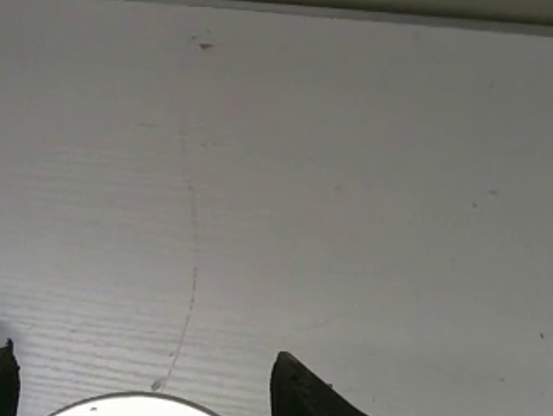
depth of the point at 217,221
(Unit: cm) about 28.2 centimetres
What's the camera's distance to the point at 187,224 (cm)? about 27.9 centimetres
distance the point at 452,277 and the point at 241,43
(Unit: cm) about 14.0 centimetres
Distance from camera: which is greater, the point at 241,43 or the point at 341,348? the point at 241,43
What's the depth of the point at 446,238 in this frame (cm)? about 29.1 centimetres
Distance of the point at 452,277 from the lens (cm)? about 28.4 centimetres
